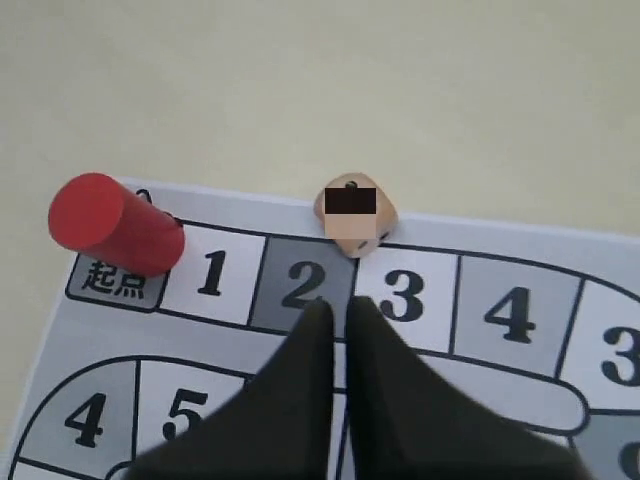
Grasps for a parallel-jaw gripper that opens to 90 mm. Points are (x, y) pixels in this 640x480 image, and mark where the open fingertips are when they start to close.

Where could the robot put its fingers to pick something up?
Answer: [[311, 257], [400, 189]]

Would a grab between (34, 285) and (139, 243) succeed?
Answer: No

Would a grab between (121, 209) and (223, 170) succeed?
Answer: No

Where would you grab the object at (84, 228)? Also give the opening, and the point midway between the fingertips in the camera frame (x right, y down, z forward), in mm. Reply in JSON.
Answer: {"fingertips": [[91, 286], [160, 182]], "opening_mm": 57, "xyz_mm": [-90, 6, 231]}

